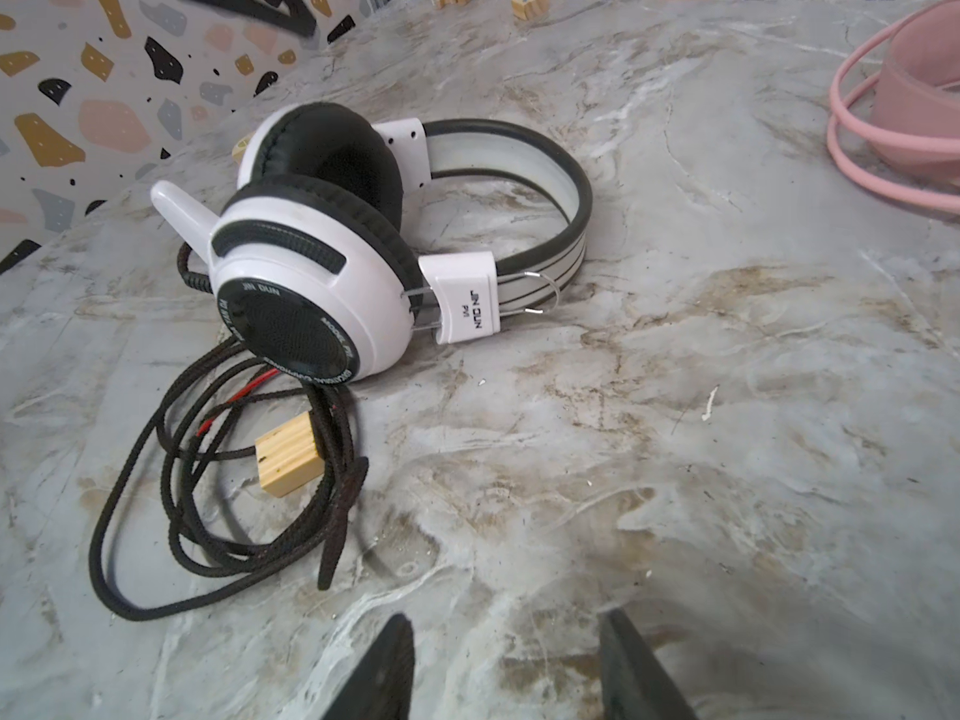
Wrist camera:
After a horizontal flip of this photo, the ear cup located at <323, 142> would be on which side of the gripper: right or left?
right
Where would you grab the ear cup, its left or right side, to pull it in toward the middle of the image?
right
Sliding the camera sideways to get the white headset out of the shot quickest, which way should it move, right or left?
right
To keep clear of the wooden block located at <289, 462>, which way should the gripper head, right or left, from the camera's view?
right
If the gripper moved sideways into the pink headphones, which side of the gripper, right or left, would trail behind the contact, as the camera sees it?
left
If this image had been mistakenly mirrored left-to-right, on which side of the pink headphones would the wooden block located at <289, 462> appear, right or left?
right
